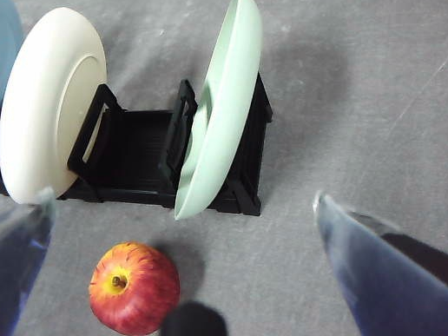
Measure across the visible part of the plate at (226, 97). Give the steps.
Physical size: about 16.3 cm
Edges: (192, 215), (253, 1)
Size in pixels = sqrt((253 - 192)^2 + (215 - 1)^2) = 223 px
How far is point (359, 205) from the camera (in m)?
0.348
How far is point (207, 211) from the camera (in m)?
0.399
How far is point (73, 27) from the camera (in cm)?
36.0
